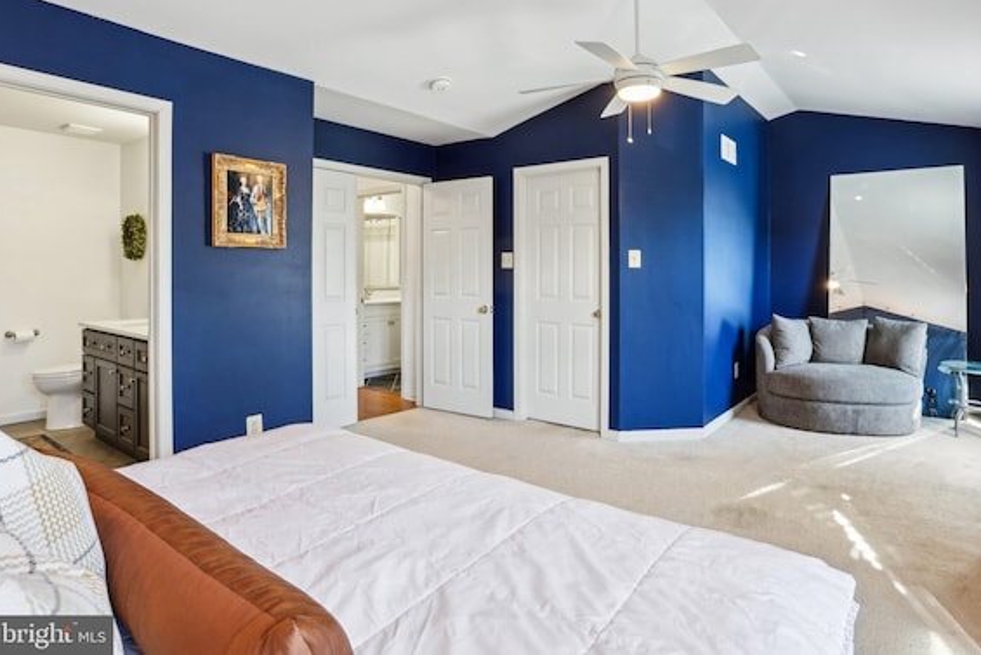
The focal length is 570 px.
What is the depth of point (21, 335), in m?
4.645
